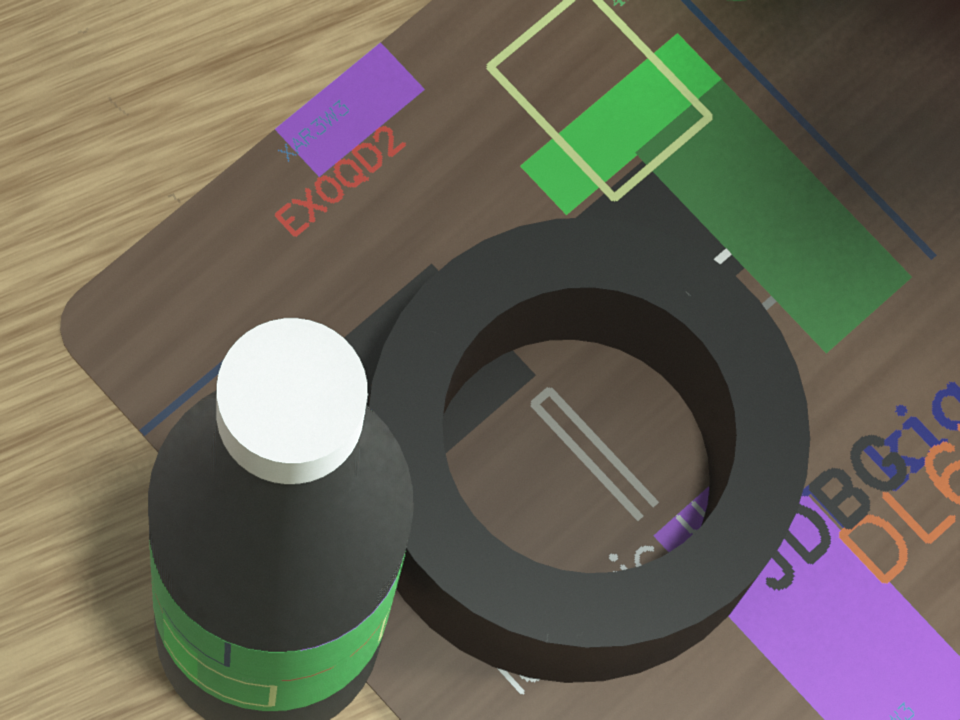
depth of the spot at x=715, y=538 ... 86.1 centimetres
the spot at x=152, y=486 or the spot at x=119, y=576 in front ... the spot at x=152, y=486
the spot at x=220, y=489 distance to camera ... 71.9 centimetres
3D dist the bottle at x=277, y=531 to the spot at x=715, y=538 ... 17.5 centimetres
lens-to-bottle at x=277, y=531 distance ... 72.1 centimetres
